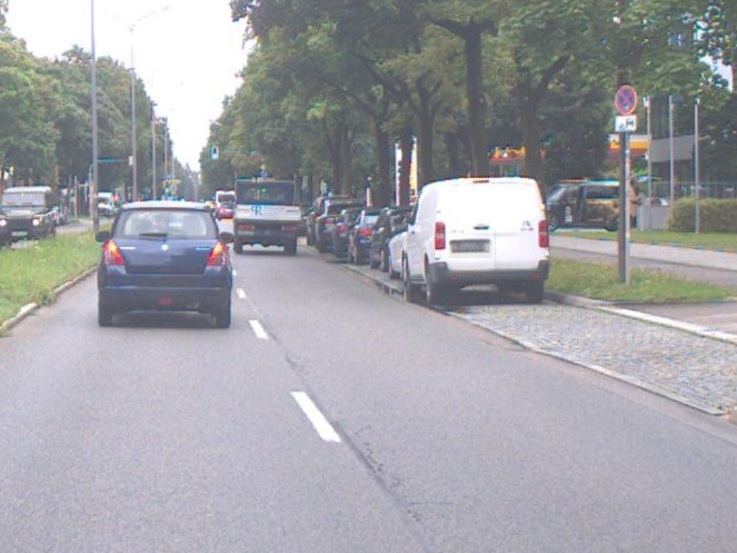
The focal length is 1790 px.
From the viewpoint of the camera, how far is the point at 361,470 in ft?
34.7

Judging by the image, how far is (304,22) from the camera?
145ft

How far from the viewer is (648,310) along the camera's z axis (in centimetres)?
2602

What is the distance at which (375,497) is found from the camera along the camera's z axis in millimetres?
9524

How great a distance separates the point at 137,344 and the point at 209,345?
79 cm

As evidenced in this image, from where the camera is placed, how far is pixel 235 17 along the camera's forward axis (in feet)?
145

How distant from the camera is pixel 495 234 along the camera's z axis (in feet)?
93.8

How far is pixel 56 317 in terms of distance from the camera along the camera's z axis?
77.7 feet

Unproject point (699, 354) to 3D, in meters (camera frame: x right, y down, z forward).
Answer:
(3.41, 0.76, 19.24)

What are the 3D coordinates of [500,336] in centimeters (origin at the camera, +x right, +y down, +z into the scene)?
(160, 70, 2251)

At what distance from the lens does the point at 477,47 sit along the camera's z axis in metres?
43.7

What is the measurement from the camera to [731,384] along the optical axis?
52.9ft

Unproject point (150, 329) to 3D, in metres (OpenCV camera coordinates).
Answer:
(-2.63, 0.62, 21.56)
